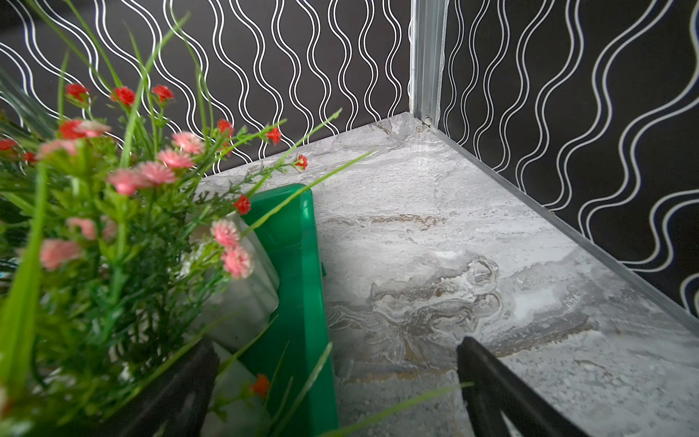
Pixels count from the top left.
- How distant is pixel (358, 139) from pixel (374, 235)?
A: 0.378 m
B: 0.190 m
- B
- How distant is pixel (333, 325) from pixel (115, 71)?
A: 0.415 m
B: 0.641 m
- A
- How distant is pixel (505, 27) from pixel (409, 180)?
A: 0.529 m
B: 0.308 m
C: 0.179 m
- C
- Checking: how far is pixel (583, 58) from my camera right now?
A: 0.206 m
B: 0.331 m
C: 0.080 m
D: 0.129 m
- A
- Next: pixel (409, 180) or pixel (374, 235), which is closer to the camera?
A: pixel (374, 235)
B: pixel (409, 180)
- A
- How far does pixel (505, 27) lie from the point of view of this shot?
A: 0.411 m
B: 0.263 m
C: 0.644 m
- B
